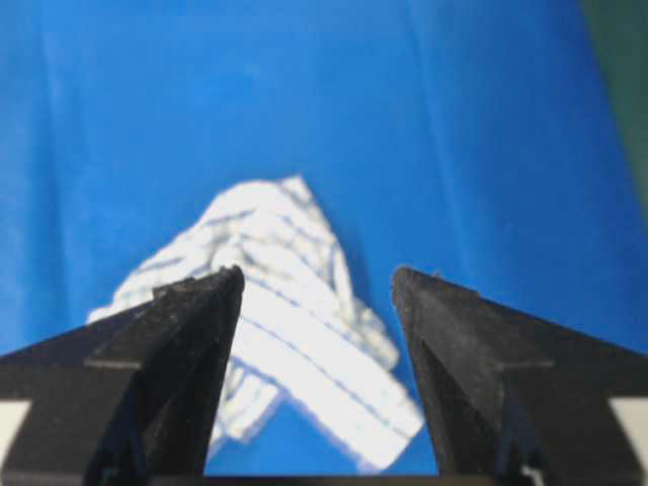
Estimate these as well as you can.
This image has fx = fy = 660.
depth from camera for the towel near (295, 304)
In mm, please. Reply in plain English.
Roughly 458 mm.
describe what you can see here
a pale, crumpled cloth with darker stripes is lying on a bright blue surface. two dark gripper fingers reach in from the bottom of the view, and there's a strip of dark green along the right edge.
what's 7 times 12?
it's 84
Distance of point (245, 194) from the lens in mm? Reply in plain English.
Roughly 468 mm from the viewpoint.
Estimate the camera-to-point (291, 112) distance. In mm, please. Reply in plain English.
Its depth is about 498 mm.
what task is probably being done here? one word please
folding
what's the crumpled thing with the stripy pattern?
it looks like a piece of cloth, maybe a small towel.
